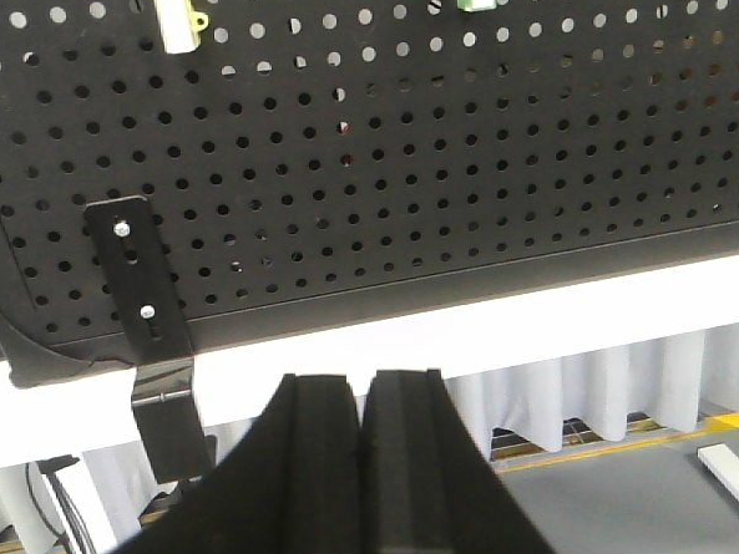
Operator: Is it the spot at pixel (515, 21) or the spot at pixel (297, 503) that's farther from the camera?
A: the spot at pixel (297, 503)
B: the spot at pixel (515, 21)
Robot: B
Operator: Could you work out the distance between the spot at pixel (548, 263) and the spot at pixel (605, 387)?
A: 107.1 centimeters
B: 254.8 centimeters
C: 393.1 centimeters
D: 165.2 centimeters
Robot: A
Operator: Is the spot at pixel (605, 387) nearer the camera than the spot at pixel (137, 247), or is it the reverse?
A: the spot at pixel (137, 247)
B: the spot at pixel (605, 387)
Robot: A
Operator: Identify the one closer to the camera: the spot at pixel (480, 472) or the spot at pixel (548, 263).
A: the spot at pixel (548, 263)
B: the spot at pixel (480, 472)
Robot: B
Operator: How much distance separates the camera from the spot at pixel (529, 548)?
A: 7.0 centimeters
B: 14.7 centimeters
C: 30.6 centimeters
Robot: A
